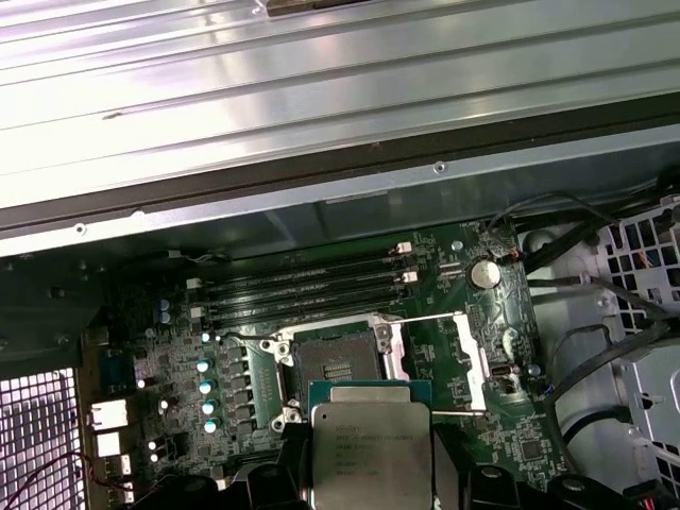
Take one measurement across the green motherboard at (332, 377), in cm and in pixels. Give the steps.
True span ~ 27.6 cm
Edge pixels: (148, 402), (538, 350)
Span in the image = sqrt((538 - 148)**2 + (402 - 350)**2) = 393 px
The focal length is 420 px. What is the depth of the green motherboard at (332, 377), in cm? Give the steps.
Distance = focal length * true span / span in the image = 420 * 27.6 / 393 = 29.5 cm
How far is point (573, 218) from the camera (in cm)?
31.4
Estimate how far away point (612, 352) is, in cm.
22.5
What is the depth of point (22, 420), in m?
0.221
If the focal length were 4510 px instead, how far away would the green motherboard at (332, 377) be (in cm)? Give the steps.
Distance = focal length * true span / span in the image = 4510 * 27.6 / 393 = 316.7 cm
